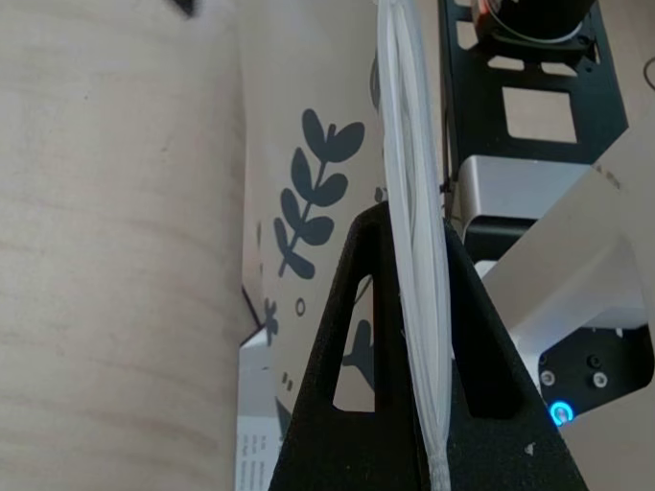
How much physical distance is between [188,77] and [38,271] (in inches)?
4.08

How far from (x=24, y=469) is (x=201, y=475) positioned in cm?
5.3

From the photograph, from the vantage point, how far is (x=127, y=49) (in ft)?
0.88

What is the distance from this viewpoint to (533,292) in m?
0.33

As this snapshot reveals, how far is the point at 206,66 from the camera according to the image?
27.5cm

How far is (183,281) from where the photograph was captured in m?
0.23

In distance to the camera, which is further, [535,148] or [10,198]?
[535,148]

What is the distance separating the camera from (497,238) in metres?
0.45

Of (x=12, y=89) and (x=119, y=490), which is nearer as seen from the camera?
(x=119, y=490)

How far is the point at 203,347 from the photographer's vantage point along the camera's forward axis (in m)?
0.22

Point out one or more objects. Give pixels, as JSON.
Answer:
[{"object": "pouch", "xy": [306, 130]}]

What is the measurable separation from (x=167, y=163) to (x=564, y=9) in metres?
0.37

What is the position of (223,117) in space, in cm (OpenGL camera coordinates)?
(-4.4, 5.5, -27.0)

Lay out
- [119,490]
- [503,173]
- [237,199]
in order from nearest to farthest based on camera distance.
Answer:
[119,490]
[237,199]
[503,173]

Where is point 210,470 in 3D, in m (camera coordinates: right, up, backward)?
(-0.039, -0.075, -0.210)

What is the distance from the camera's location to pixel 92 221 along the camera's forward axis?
9.06 inches

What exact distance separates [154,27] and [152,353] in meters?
0.15

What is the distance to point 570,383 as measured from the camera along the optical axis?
0.41 m
